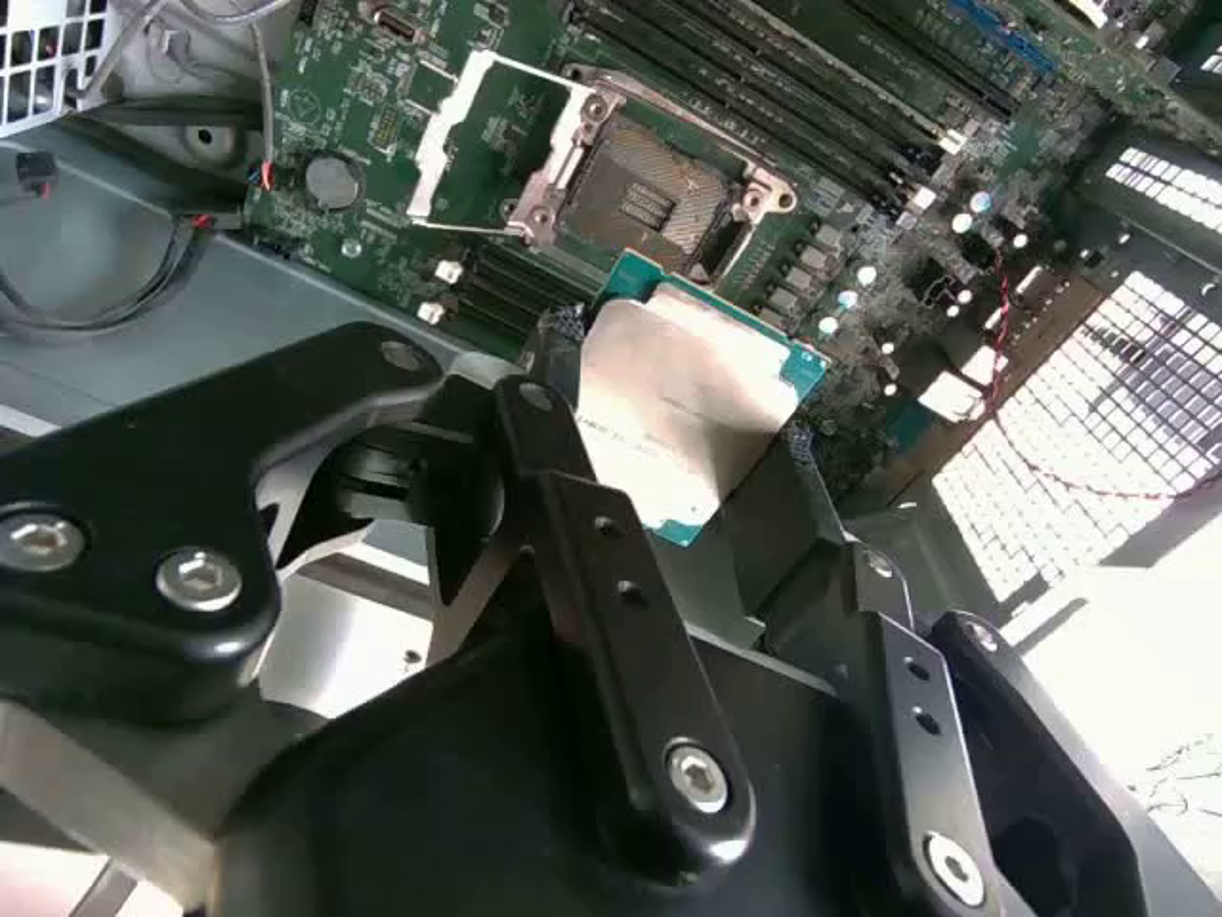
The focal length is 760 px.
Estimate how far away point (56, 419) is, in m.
0.20
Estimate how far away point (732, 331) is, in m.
0.15
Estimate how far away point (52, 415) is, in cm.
20.3
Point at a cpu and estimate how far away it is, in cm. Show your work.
Pixel: (695, 394)
Edges: (587, 339), (754, 463)
Span in pixels = √((754 - 587)² + (463 - 339)²) = 208 px
Physical span ≈ 4.3 cm
Depth = focal length × physical span / span in pixels = 760 × 4.3 / 208 = 15.7 cm
